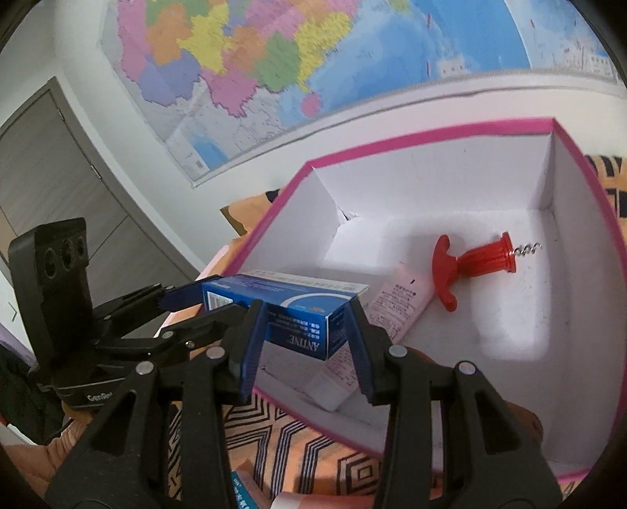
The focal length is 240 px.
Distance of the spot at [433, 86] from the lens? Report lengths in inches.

7.1

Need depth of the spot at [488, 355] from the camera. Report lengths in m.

0.128

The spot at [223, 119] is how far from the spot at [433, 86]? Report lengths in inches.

13.7

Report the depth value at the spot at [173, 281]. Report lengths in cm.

127.2

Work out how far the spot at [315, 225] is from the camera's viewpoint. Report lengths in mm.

303

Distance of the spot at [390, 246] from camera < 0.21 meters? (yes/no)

No

